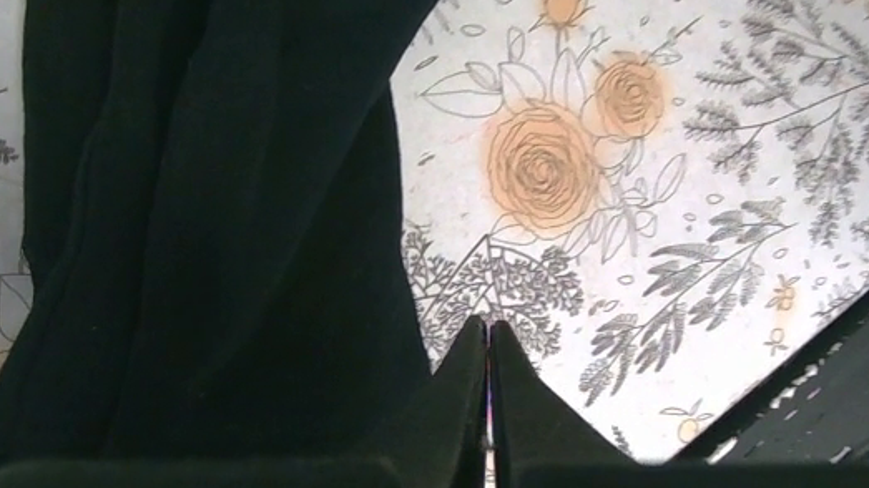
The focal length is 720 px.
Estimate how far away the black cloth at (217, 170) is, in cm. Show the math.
True size ≈ 8.6 cm
Edges: (27, 159), (398, 181)
Size in the image = √((398 - 27)² + (181 - 159)²) = 372 px
Depth = focal length × true size / size in the image = 720 × 8.6 / 372 = 16.6 cm
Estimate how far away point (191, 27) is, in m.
0.15
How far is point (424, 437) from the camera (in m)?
0.09
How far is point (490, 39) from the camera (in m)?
0.22
